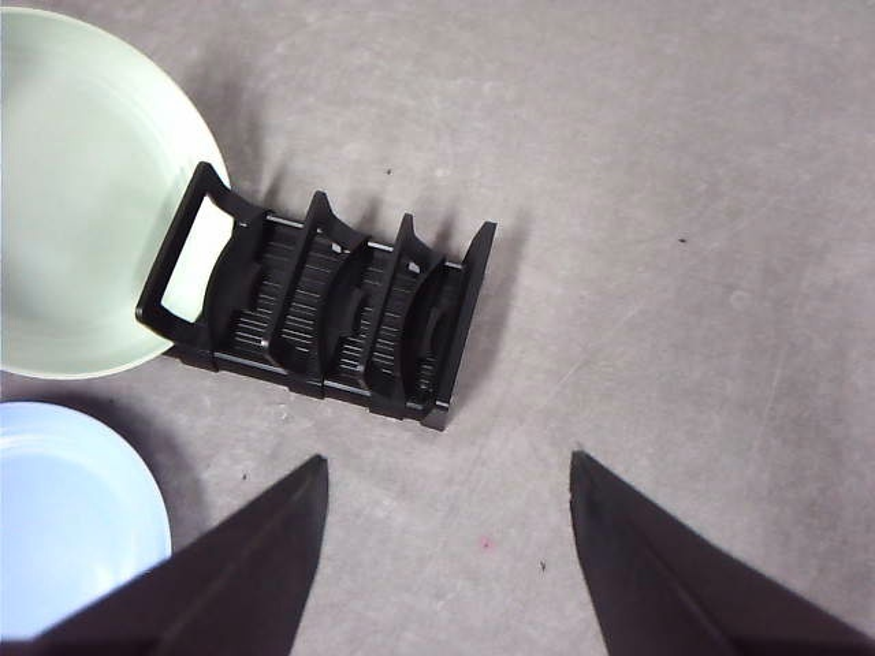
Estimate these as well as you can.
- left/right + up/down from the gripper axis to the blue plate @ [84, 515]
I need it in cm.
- 21.9 cm left, 16.9 cm down.
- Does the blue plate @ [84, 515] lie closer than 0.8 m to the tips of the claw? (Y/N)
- Y
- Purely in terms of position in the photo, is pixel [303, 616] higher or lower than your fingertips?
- Lower.
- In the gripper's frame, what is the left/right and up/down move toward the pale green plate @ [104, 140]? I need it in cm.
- 21.1 cm left, 4.1 cm up.
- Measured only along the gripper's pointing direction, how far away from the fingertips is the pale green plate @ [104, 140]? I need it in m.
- Approximately 0.293 m.
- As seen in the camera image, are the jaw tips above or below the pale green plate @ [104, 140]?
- Below.
